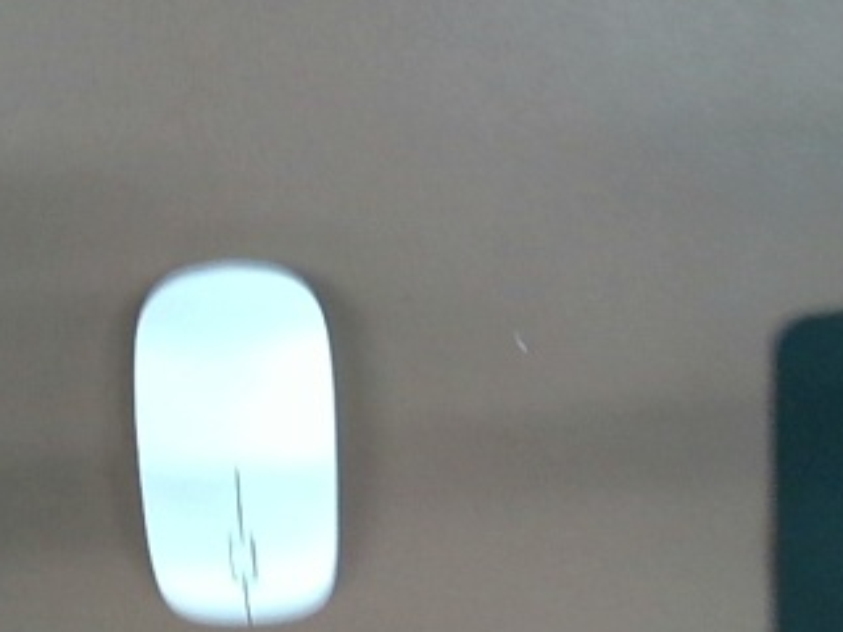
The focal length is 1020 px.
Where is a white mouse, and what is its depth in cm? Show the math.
Pixel: (235, 438)
Edges: (138, 443), (335, 443)
Apparent size = 335 - 138 = 197 px
True size ~ 6.1 cm
Distance from the camera = focal length * true size / apparent size = 1020 * 6.1 / 197 = 31.6 cm
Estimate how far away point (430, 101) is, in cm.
29.5
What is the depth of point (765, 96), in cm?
29.8
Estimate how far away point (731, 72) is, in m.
0.296
